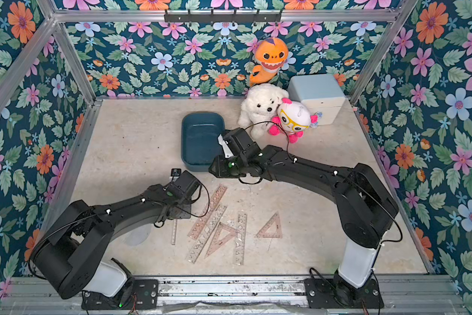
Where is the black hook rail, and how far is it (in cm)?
(189, 18), 93.5 cm
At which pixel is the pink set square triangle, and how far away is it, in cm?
(224, 233), 86.1 cm
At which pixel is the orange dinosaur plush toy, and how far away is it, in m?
(272, 53), 0.983 m
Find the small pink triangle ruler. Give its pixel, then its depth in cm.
(272, 229), 87.3 cm
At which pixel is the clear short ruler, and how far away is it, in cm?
(241, 227), 87.3 cm
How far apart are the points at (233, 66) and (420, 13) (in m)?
0.642
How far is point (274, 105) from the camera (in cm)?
98.7
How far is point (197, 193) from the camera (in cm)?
75.6
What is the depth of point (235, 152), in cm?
74.1
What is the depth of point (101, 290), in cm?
58.1
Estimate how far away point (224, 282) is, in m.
0.782
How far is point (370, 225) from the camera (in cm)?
47.9
